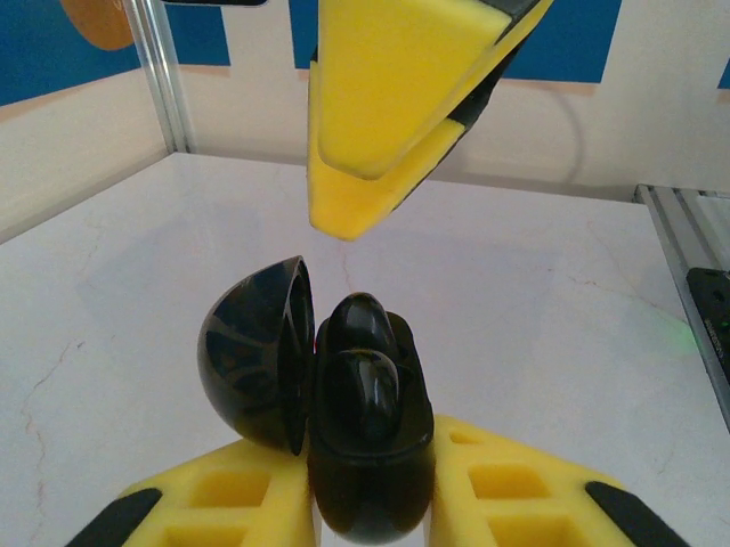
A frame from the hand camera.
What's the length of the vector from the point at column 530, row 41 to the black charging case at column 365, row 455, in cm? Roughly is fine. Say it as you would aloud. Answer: sixty-one centimetres
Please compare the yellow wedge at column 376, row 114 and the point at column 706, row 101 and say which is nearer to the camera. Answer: the yellow wedge at column 376, row 114
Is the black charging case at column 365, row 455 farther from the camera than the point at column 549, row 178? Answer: nope
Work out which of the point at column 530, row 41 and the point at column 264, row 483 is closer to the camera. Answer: the point at column 264, row 483
